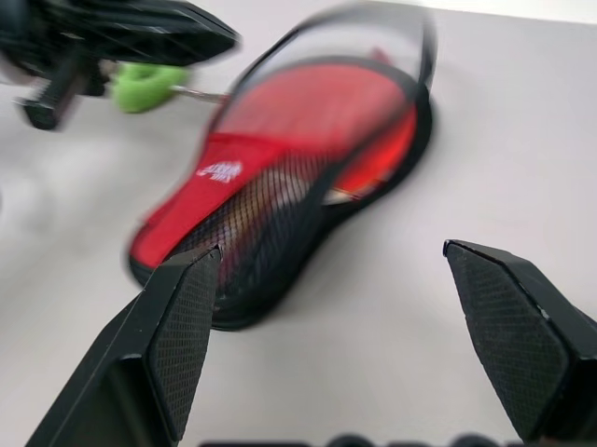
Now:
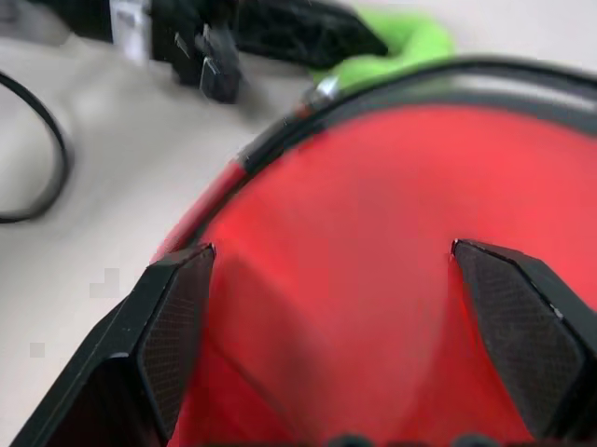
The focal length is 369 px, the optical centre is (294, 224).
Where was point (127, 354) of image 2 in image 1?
on the gripper
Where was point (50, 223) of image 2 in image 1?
out of view
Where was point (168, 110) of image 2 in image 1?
out of view
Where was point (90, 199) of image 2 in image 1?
out of view
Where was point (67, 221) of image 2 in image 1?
out of view
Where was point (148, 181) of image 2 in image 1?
out of view
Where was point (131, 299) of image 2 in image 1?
on the gripper
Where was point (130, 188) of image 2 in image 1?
out of view
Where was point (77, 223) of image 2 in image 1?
out of view
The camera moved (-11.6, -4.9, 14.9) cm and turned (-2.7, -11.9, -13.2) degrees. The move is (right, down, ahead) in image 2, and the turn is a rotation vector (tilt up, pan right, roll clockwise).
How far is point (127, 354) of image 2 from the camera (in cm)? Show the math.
Same point in image 1: it moves with the camera, so can't triangulate
Depth ~ 5.7 cm
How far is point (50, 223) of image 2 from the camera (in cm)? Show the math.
Same point in image 1: out of view, so can't triangulate
Depth ~ 17.1 cm
